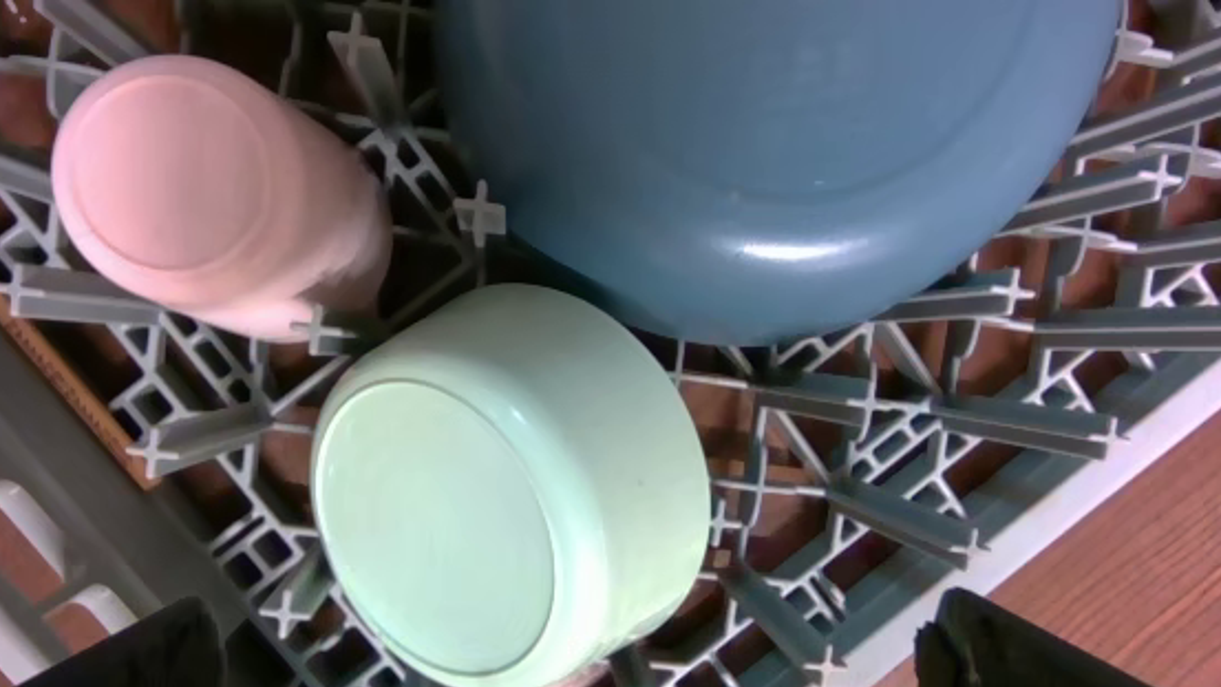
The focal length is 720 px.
**gripper aperture needed for the mint bowl? A rough figure will do.**
11 cm, roughly.

**How far does the pink cup lie from the point of view of this shot? A rough figure will do.**
It's about 16 cm away.

**Can you tell how far the blue dish is from the camera? A rough figure will do.**
Around 18 cm.

